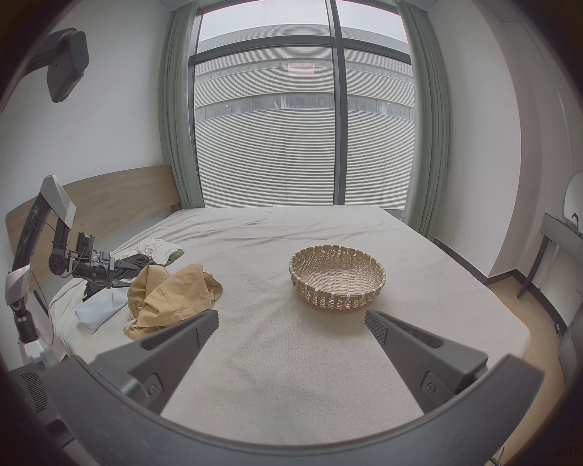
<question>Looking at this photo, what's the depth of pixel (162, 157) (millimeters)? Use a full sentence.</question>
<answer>The z-distance from the camera to pixel (162, 157) is 1211 millimeters.</answer>
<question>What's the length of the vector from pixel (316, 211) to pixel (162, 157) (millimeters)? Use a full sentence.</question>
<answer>The direct distance between pixel (316, 211) and pixel (162, 157) works out to 1598 millimeters.</answer>
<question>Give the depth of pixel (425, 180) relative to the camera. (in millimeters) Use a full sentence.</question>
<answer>From the lens, pixel (425, 180) is about 1128 millimeters away.</answer>
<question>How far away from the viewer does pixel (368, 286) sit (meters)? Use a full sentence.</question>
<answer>The camera is separated from pixel (368, 286) by 0.421 meters.</answer>
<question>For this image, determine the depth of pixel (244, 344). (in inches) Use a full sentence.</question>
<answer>The depth of pixel (244, 344) is 11.9 inches.</answer>
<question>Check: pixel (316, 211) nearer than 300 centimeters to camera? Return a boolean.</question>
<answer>True</answer>
